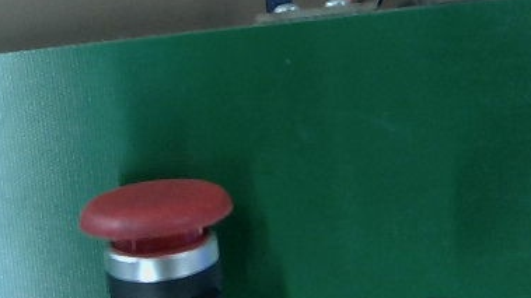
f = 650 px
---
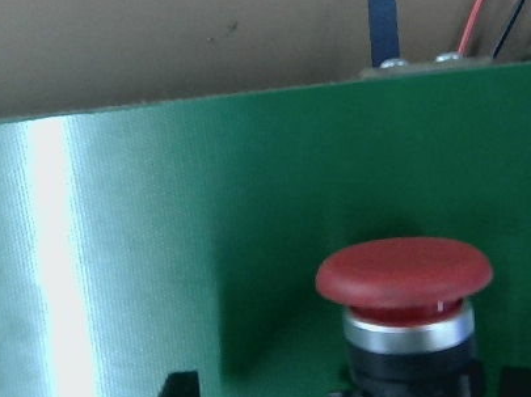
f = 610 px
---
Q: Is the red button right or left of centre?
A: Right.
